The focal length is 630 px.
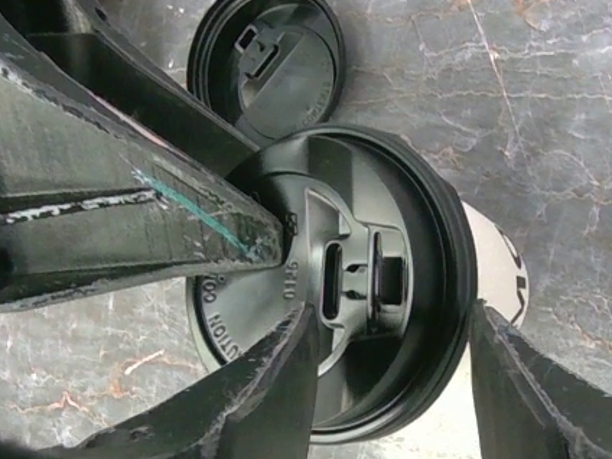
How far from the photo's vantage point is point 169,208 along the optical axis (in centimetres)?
16.9

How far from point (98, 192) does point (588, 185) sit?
17.9 centimetres

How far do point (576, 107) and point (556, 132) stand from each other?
1.3 centimetres

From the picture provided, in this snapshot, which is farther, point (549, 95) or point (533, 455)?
point (549, 95)

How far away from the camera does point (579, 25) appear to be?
0.808 ft

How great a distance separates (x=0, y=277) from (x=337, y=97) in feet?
0.58

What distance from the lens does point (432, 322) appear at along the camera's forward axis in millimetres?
145

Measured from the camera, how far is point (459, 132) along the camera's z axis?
27.3cm

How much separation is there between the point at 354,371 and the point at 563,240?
131mm

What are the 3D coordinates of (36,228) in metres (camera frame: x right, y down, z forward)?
(-0.068, 0.000, 0.172)

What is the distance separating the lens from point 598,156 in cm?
23.6

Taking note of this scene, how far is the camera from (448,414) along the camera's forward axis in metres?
0.26

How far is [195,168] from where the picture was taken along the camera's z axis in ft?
0.55

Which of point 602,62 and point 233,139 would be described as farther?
point 602,62

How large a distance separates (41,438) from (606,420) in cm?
41.7

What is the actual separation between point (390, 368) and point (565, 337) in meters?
0.12

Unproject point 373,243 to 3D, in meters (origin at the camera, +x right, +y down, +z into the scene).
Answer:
(0.017, 0.003, 0.154)

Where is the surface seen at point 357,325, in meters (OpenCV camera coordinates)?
(0.013, 0.024, 0.154)

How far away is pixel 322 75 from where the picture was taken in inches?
12.38

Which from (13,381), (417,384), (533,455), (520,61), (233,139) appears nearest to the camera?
(533,455)

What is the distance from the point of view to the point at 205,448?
0.230 feet

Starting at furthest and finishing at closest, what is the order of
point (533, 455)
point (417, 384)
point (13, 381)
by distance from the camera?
point (13, 381) → point (417, 384) → point (533, 455)

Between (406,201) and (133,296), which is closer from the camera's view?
(406,201)
